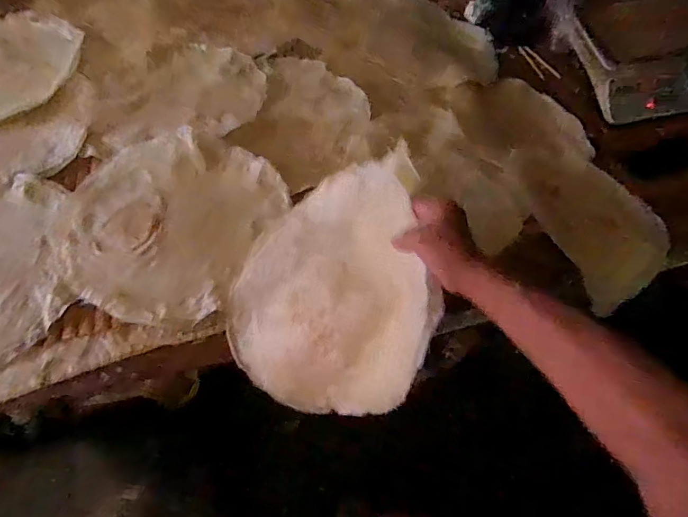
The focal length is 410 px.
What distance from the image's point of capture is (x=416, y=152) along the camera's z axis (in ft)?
2.640

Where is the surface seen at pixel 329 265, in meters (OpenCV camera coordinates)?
(-0.021, 0.010, 0.579)

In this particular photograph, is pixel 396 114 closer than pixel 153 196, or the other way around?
pixel 153 196

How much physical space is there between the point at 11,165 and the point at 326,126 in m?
0.569

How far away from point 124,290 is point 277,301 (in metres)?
0.230

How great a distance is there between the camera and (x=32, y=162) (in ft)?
2.370

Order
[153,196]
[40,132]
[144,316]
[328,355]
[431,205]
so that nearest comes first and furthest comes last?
[431,205], [328,355], [144,316], [153,196], [40,132]

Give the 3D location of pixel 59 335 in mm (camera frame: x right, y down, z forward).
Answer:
(-395, 106, 569)

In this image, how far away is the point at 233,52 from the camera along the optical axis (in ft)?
3.075

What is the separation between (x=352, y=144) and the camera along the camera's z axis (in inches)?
31.61

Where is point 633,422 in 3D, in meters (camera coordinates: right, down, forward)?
(0.194, 0.110, 0.276)

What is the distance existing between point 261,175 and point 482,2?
2.881 feet

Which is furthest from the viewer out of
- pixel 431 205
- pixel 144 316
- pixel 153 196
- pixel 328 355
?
pixel 153 196

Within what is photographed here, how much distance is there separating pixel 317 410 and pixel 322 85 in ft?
2.242

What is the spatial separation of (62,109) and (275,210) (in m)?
0.502

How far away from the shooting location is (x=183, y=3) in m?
1.036

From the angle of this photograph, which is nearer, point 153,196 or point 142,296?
point 142,296

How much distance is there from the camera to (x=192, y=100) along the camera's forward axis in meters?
0.832

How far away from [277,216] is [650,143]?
887 millimetres

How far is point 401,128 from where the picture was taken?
82.9 cm

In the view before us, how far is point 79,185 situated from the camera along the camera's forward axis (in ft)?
2.342

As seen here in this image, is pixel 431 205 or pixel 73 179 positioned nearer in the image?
pixel 431 205

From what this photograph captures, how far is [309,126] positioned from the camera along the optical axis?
83.5 cm
